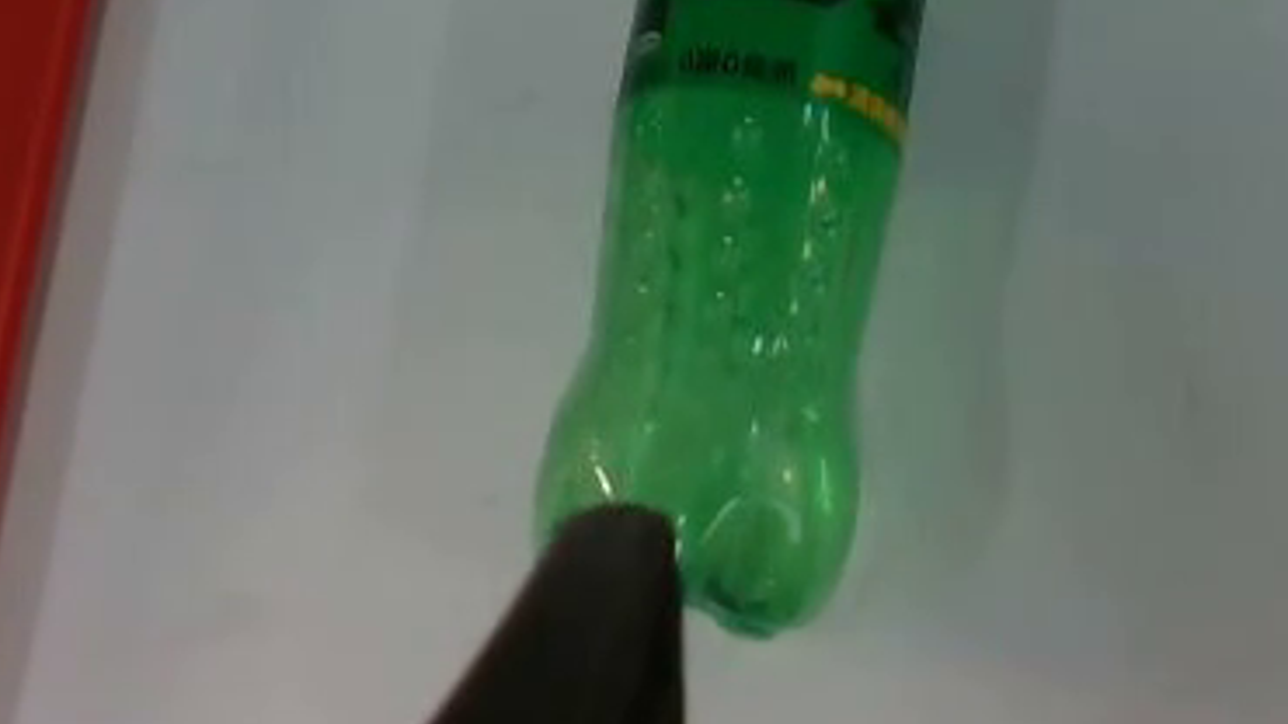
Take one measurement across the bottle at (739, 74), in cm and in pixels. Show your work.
Physical size ≈ 5.8 cm
Opposite edges: (628, 52), (905, 108)
Size in pixels = sqrt((905 - 628)^2 + (108 - 52)^2) = 283 px
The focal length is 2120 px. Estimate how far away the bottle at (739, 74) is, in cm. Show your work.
Depth = focal length * physical size / size in pixels = 2120 * 5.8 / 283 = 43.4 cm
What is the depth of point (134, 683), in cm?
44.0
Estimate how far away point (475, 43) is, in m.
0.490
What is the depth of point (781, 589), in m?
0.398
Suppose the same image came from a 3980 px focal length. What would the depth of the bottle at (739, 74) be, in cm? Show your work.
Depth = focal length * physical size / size in pixels = 3980 * 5.8 / 283 = 81.6 cm
